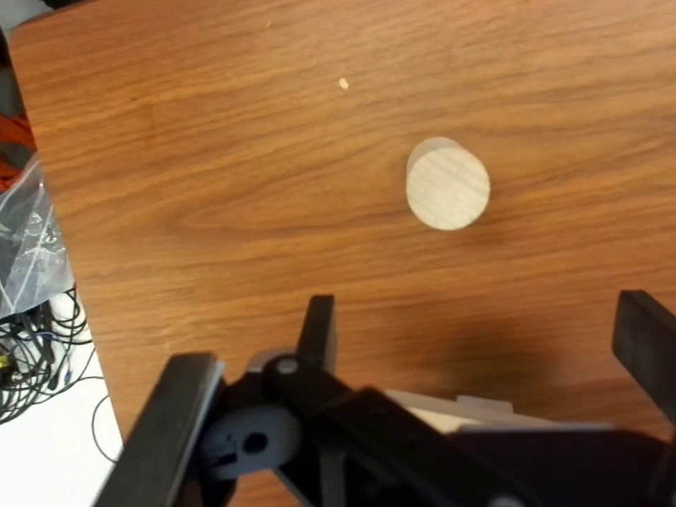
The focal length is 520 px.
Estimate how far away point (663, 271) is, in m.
0.24
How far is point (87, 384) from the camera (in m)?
1.22
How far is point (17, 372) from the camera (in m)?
1.24
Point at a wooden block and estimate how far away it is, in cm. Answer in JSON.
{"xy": [448, 180], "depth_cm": 19.3}
